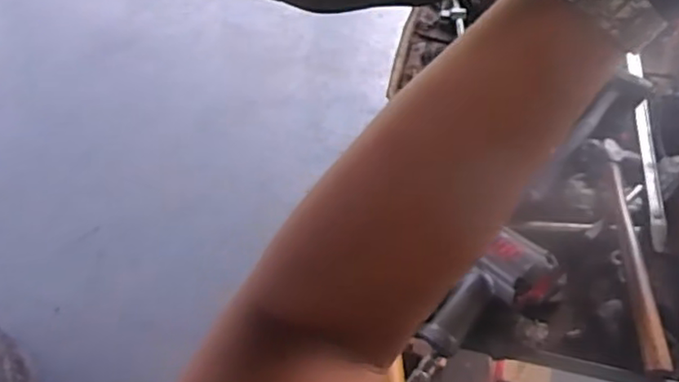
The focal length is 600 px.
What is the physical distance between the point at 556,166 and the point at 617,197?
97mm

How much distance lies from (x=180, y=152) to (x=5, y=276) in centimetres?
63.0

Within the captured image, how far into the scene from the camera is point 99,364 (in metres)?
1.70

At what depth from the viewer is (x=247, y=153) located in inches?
82.95

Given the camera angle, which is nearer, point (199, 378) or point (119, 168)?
point (199, 378)

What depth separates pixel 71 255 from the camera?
70.42 inches

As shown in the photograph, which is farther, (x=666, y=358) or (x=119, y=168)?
(x=119, y=168)

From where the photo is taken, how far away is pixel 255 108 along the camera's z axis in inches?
84.29

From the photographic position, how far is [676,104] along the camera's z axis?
0.88 meters

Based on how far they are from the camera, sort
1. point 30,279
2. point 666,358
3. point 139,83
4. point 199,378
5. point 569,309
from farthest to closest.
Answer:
point 139,83, point 30,279, point 569,309, point 666,358, point 199,378

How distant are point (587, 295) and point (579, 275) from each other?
0.03 metres

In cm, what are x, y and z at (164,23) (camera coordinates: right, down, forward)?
(-66.6, -63.1, 233.0)

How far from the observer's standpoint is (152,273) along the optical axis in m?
1.85

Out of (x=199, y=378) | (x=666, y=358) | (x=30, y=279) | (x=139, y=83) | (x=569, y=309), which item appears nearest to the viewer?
(x=199, y=378)

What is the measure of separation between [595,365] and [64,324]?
4.794 feet

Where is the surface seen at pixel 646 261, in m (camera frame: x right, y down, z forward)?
(0.396, 0.092, 0.775)

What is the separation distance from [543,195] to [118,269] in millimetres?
1365

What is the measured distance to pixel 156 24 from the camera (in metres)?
2.33

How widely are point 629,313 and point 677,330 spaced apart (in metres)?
0.06

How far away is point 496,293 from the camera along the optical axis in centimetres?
72.6

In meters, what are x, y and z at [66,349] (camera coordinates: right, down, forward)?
(-0.766, 0.447, 1.670)

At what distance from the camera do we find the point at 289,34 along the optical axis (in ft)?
7.31
